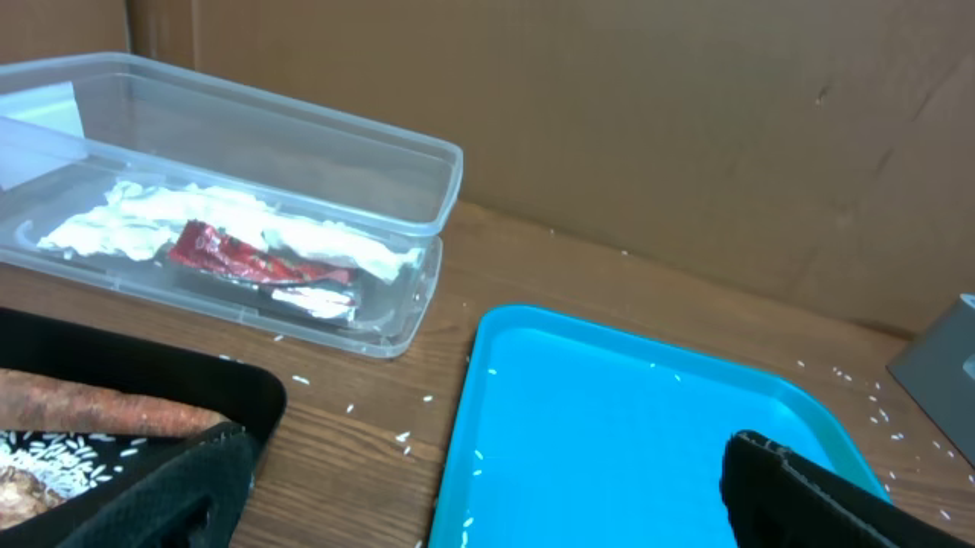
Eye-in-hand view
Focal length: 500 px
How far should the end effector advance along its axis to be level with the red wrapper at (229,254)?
23.7 centimetres
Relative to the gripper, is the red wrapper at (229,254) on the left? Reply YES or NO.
YES
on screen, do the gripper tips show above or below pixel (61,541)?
above
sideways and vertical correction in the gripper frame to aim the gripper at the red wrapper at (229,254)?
left 17.7 centimetres / down 6.4 centimetres
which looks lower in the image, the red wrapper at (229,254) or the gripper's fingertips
the gripper's fingertips
